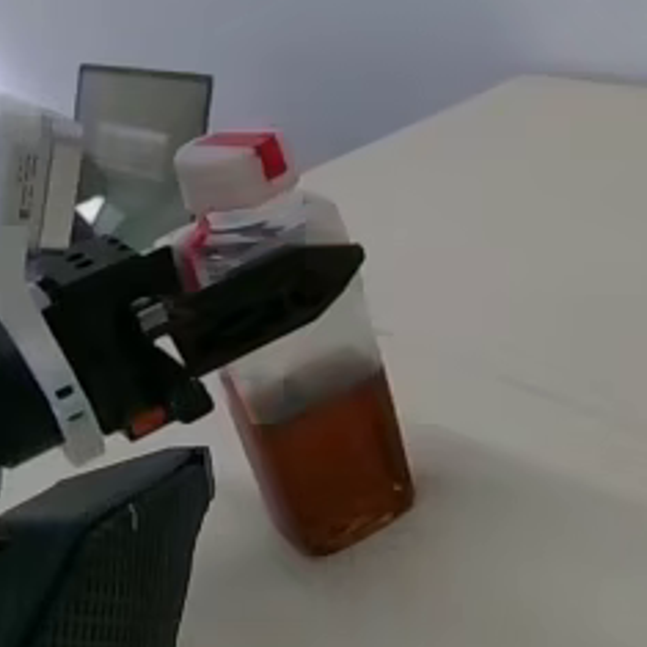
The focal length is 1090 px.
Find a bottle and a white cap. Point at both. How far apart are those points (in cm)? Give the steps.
Bottle: at (312, 408), depth: about 40.3 cm
White cap: at (227, 172), depth: about 37.3 cm
Difference across the image: about 8.6 cm
Depth difference = 40.3 - 37.3 = 3.0 cm
Distance = sqrt(difference across the image^2 + depth difference^2) = sqrt(8.6^2 + 3.0^2) = 9.1 cm
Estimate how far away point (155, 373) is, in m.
0.360
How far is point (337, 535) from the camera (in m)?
0.425
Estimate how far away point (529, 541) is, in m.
0.405
